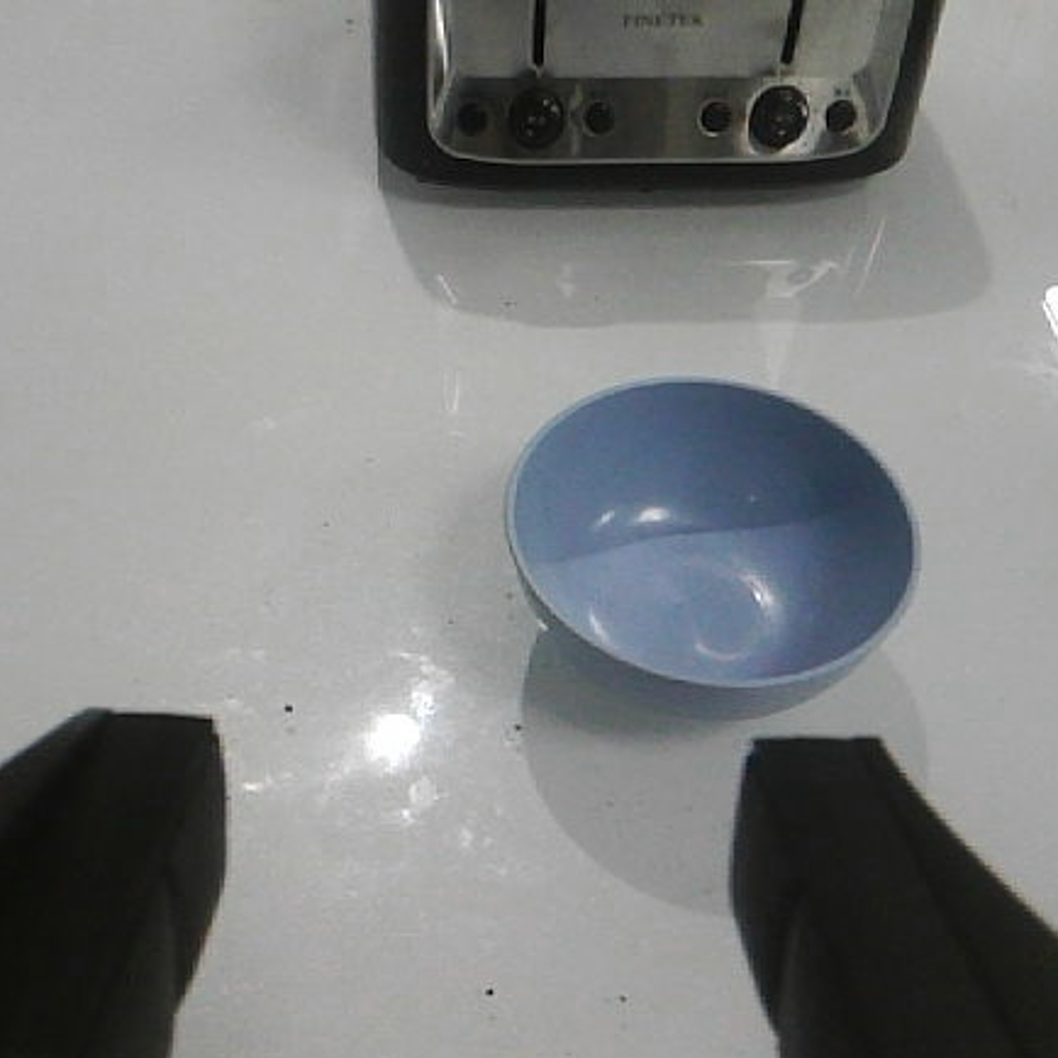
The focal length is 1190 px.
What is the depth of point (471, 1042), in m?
0.336
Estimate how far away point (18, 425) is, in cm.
49.4
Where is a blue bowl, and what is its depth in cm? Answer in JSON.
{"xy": [713, 535], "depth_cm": 45.2}
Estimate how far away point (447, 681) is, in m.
0.414
